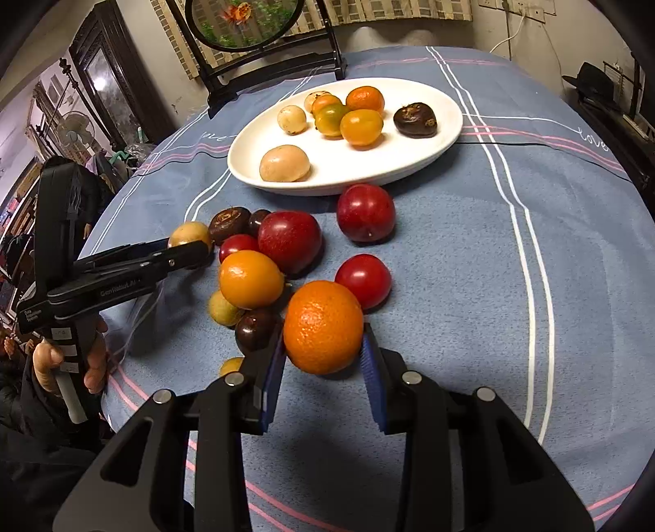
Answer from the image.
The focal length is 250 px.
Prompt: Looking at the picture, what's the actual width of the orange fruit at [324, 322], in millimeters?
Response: 35 millimeters

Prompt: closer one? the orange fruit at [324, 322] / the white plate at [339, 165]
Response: the orange fruit

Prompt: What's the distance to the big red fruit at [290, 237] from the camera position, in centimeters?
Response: 14.9 centimeters

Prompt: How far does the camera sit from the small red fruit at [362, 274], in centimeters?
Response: 13.0 centimeters

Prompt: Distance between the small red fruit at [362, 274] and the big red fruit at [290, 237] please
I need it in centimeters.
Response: 5.0 centimeters

